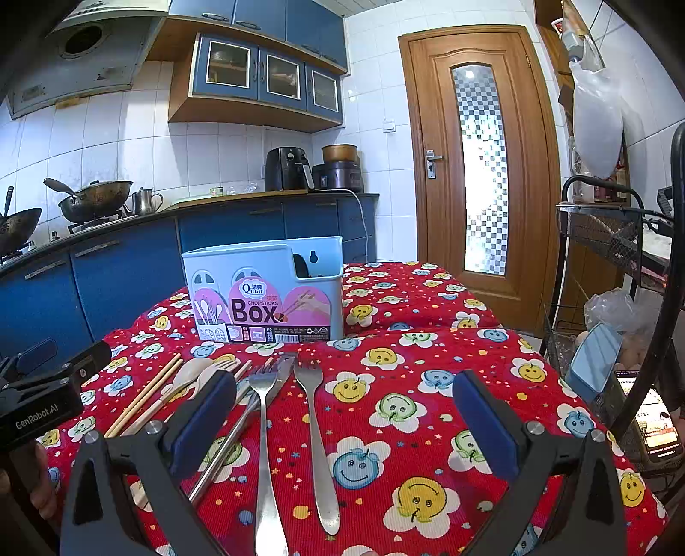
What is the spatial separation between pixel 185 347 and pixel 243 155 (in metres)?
1.451

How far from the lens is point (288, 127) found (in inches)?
58.81

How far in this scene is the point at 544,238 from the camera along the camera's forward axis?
1.090m

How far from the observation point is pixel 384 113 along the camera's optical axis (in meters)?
1.370

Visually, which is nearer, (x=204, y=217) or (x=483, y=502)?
(x=483, y=502)

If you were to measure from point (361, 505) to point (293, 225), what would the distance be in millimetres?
1127

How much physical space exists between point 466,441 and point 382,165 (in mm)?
1680

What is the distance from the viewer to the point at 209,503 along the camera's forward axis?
0.099 metres

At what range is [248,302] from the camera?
0.271m

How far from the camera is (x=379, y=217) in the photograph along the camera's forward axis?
1658 mm

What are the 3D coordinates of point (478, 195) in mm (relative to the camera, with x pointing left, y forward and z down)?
(-759, 1257, -572)

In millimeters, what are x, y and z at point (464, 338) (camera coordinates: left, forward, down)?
(-126, 251, 43)

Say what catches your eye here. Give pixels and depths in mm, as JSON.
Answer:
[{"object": "brown door", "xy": [480, 171], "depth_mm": 1200}]

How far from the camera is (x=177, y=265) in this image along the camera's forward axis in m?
0.728

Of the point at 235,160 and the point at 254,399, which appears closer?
the point at 254,399

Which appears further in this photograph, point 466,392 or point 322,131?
point 322,131

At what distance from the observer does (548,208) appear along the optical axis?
1.024 metres

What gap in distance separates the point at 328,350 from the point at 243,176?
1.467m
